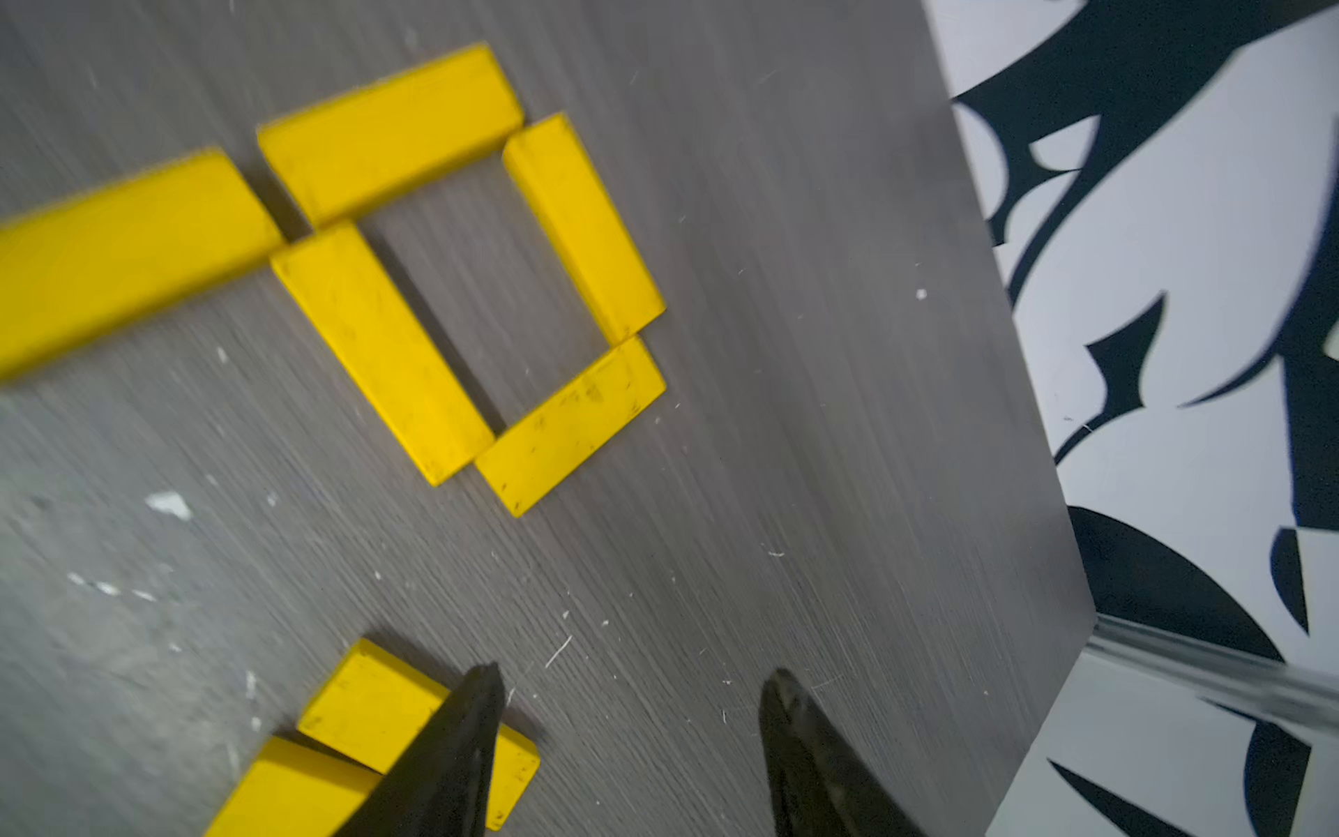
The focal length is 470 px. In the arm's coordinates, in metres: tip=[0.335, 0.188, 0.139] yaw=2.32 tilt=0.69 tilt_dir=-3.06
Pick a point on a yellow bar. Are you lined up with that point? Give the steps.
Yellow bar: at (365, 146)
Spot straight below the gripper: (526, 557)
Offset right in the picture: about -0.064 m
Offset up in the picture: about 0.147 m
Picture right, in the arm's axes = (cos(yaw), sin(yaw)) = (cos(2.32), sin(2.32)) = (-0.681, 0.732)
Picture up, in the arm's axes = (-sin(yaw), cos(yaw)) = (-0.732, -0.681)
Move = offset right * picture right + offset up * picture up = -0.064 * (-0.681, 0.732) + 0.147 * (-0.732, -0.681) = (-0.064, -0.147) m
New position = tip + move = (0.335, 0.188) + (-0.064, -0.147) = (0.271, 0.041) m
Distance to move = sqrt((-0.064)^2 + (-0.147)^2) = 0.160 m
Lined up (within 0.02 m)? 0.160 >= 0.02, so no
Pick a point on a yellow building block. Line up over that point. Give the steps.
Yellow building block: at (546, 158)
Spot straight below the gripper: (526, 557)
Offset right in the picture: about 0.001 m
Offset up in the picture: about 0.160 m
Picture right, in the arm's axes = (cos(yaw), sin(yaw)) = (cos(2.32), sin(2.32)) = (-0.681, 0.732)
Picture up, in the arm's axes = (-sin(yaw), cos(yaw)) = (-0.732, -0.681)
Move = offset right * picture right + offset up * picture up = 0.001 * (-0.681, 0.732) + 0.160 * (-0.732, -0.681) = (-0.118, -0.108) m
New position = tip + move = (0.335, 0.188) + (-0.118, -0.108) = (0.217, 0.080) m
Distance to move = sqrt((-0.118)^2 + (-0.108)^2) = 0.160 m
Already lined up (within 0.02 m)? 0.160 >= 0.02, so no
